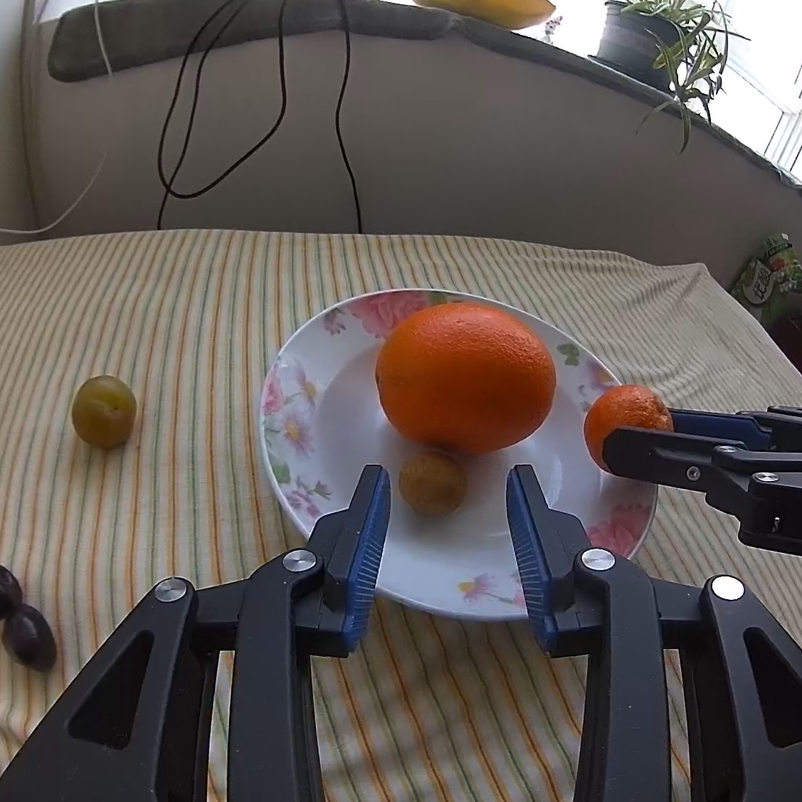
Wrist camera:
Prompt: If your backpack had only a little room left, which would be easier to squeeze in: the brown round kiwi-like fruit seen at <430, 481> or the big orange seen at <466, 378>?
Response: the brown round kiwi-like fruit

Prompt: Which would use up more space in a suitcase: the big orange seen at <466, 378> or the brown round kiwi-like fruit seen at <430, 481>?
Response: the big orange

